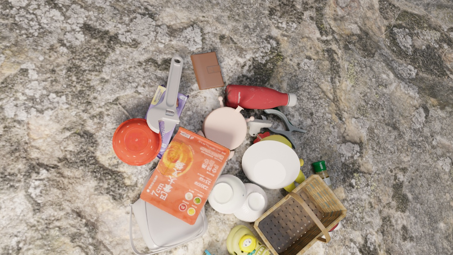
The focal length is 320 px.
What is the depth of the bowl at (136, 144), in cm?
86.2
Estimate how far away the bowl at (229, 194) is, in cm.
92.3
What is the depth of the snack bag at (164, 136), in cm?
93.9
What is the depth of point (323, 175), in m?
1.061
